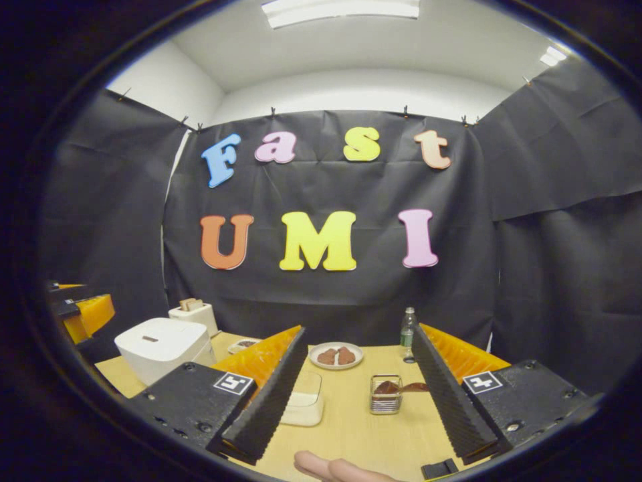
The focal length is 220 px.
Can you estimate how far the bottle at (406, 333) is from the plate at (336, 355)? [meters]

0.286 meters

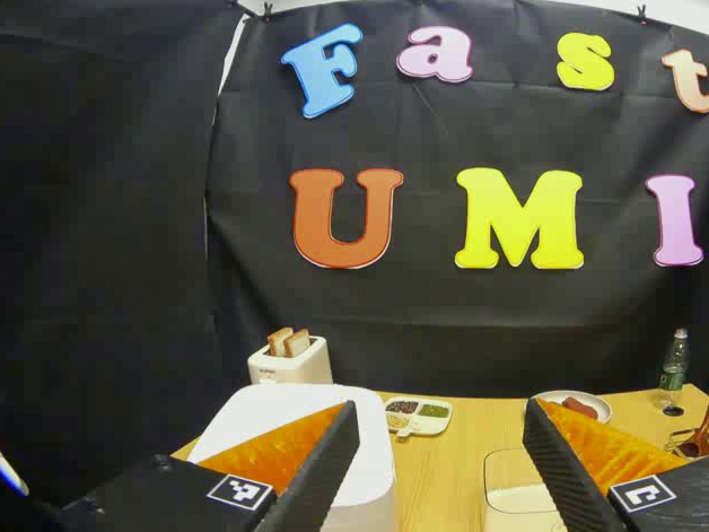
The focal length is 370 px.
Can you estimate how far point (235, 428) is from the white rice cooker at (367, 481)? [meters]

0.200 meters

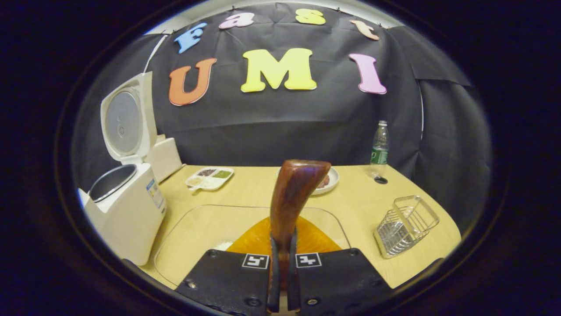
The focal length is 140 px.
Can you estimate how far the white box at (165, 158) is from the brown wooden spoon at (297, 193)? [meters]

0.641 meters

